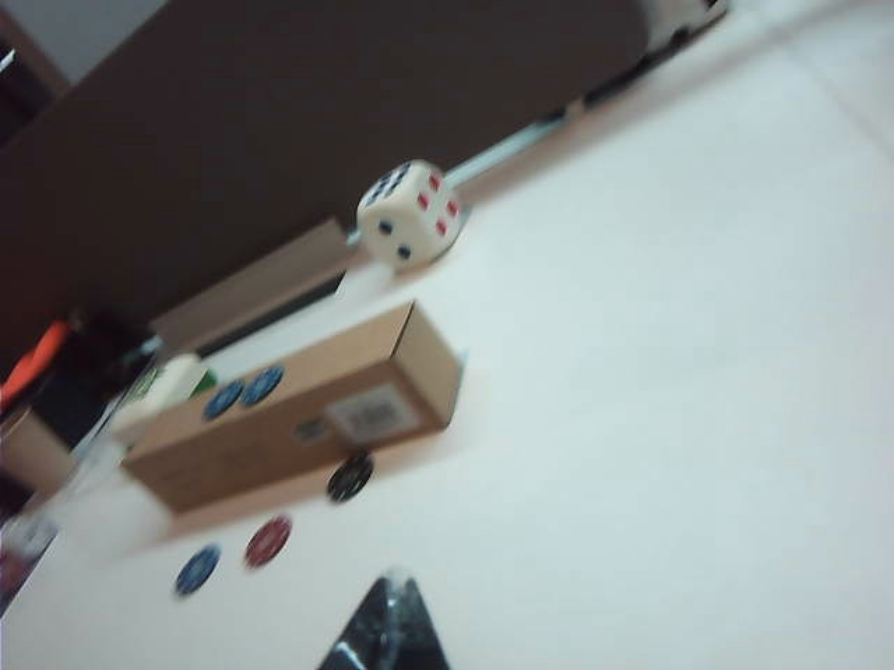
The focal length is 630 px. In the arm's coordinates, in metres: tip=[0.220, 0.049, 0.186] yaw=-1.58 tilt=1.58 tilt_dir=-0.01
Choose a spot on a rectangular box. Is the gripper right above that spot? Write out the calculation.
Rectangular box: at (377, 384)
Spot straight below the gripper: below the picture
Gap right in the picture ≈ -0.128 m
Gap up in the picture ≈ 0.274 m
Picture right, in the arm's axes = (cos(yaw), sin(yaw)) = (cos(-1.58), sin(-1.58)) = (-0.009, -1.000)
Picture up, in the arm's axes = (-sin(yaw), cos(yaw)) = (1.000, -0.009)
Move = gap right × picture right + gap up × picture up = -0.128 × (-0.009, -1.000) + 0.274 × (1.000, -0.009) = (0.275, 0.126) m
New position = tip + move = (0.220, 0.049) + (0.275, 0.126) = (0.495, 0.175) m
Length of the move = √(0.275² + 0.126²) = 0.302 m
Lined up (within 0.02 m)? 0.302 ≥ 0.02, so no
